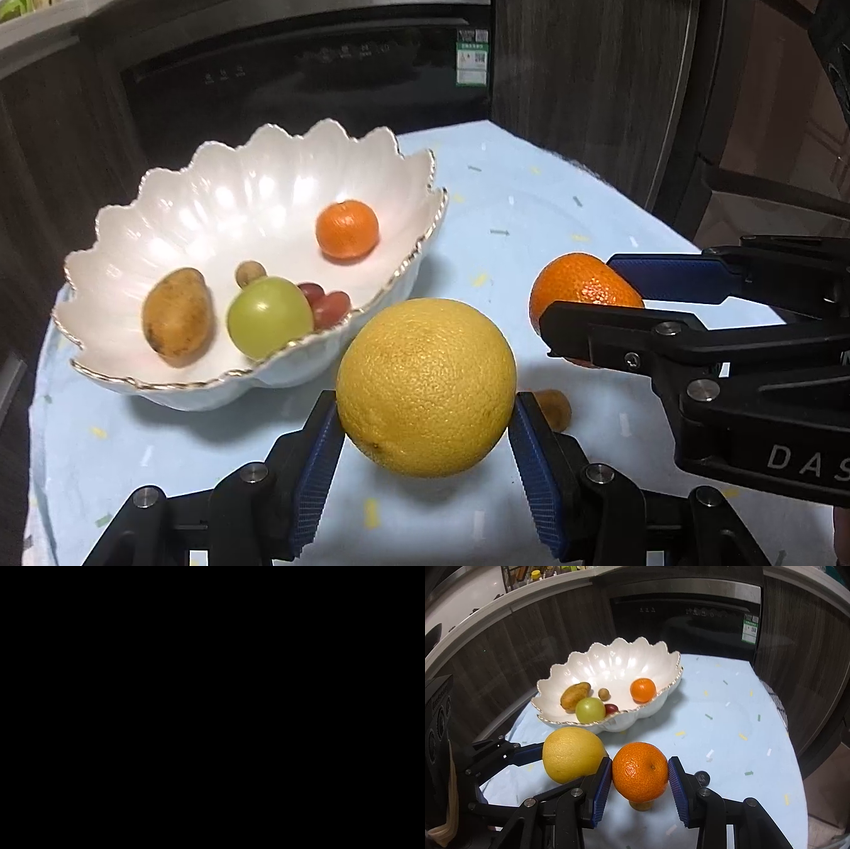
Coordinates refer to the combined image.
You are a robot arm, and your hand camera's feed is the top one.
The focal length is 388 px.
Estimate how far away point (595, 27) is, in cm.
40.3
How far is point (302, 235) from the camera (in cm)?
30.1
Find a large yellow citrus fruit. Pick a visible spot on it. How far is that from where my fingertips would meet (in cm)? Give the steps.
Where the fingertips would meet: at (425, 402), depth ≈ 13.1 cm
Large yellow citrus fruit: at (426, 387), depth ≈ 9.2 cm
Ahead = object depth - fingertip depth = 9.2 - 13.1 = -3.9 cm
Right of the fingertips ≈ 0.0 cm
Down from the fingertips ≈ -1.4 cm
Straight-line distance = √(ahead² + right² + down²) = √((-3.9)² + 0.0² + (-1.4)²) = 4.1 cm
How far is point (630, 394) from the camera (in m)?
0.19
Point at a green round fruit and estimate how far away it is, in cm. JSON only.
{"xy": [269, 315], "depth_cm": 18.3}
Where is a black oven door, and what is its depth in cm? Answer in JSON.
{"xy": [305, 63], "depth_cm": 44.4}
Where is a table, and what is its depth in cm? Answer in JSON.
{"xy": [588, 214], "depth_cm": 31.6}
